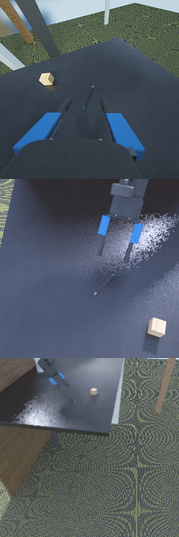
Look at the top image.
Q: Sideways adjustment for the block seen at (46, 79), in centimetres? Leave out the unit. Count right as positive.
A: -15.0
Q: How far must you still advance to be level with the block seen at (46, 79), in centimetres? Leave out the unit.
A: 11.1
